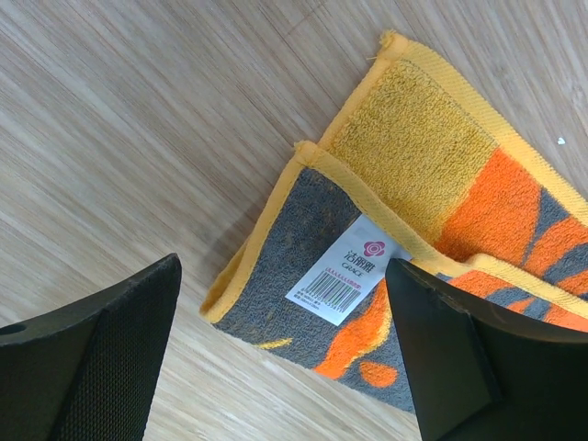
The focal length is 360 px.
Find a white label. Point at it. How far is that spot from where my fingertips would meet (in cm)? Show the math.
Where the fingertips would meet: pixel (286, 266), depth ≈ 14.9 cm
White label: pixel (347, 271), depth ≈ 15.3 cm
Forward = object depth − fingertip depth = 15.3 − 14.9 = 0.4 cm
Right of the fingertips ≈ 2.6 cm
Down from the fingertips ≈ 0.2 cm
Straight-line distance = √(forward² + right² + down²) = √(0.4² + 2.6² + 0.2²) = 2.6 cm
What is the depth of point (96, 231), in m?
0.15
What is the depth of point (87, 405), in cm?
7.9
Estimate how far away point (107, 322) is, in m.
0.09
